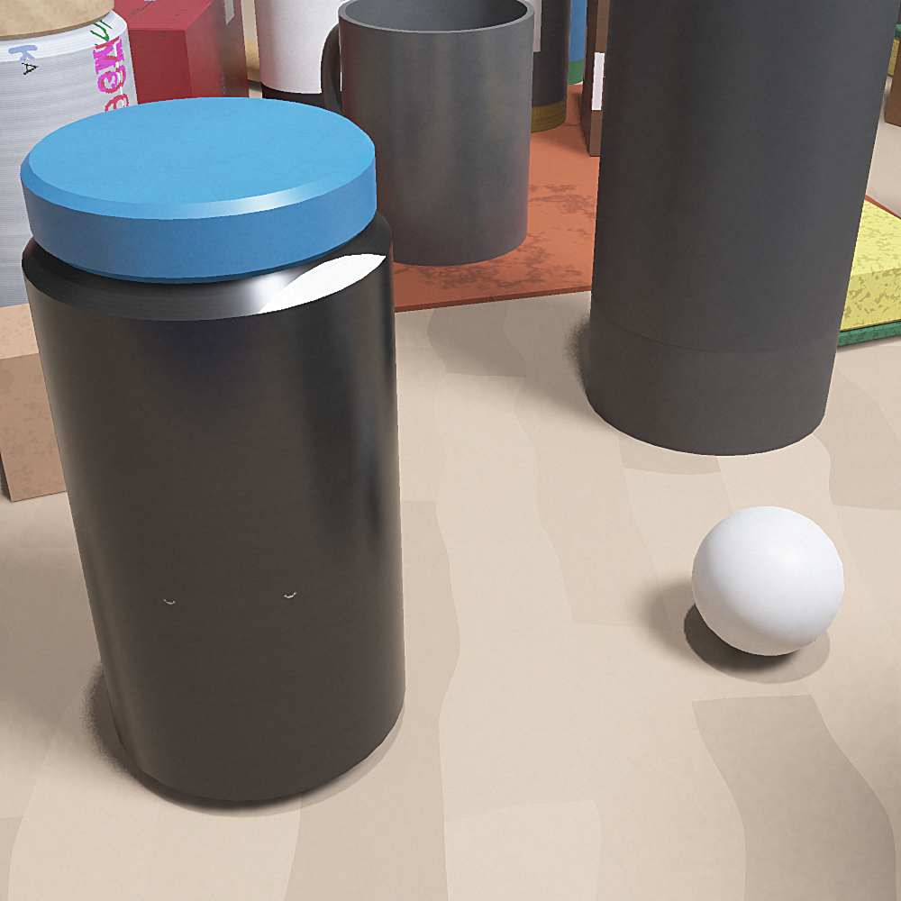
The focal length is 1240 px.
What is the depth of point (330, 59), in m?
0.59
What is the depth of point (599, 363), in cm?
43.7
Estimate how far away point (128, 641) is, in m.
0.27
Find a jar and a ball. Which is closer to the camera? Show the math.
Jar: pixel (227, 431), depth ≈ 23.4 cm
Ball: pixel (768, 580), depth ≈ 31.3 cm
Comparison: 23.4 < 31.3
Closer to the camera: jar
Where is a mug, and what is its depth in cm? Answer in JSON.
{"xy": [440, 119], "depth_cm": 51.8}
